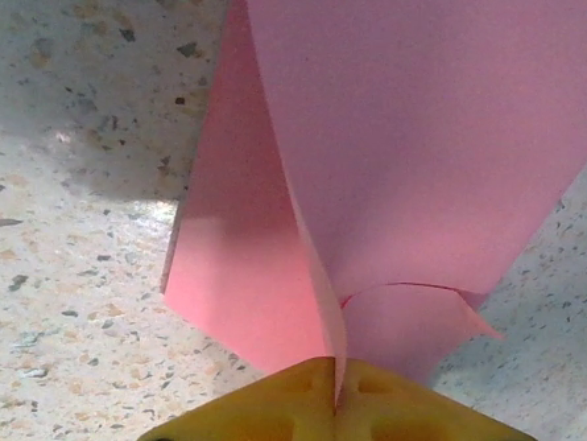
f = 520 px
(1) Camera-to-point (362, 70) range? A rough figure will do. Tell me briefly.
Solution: The camera sees point (362, 70) at a depth of 9 centimeters.
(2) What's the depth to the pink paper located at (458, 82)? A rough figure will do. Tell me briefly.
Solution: The pink paper located at (458, 82) sits 10 centimeters from the camera.
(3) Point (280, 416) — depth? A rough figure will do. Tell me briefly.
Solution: The depth of point (280, 416) is 7 centimeters.
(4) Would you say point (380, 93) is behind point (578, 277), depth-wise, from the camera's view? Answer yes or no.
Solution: No
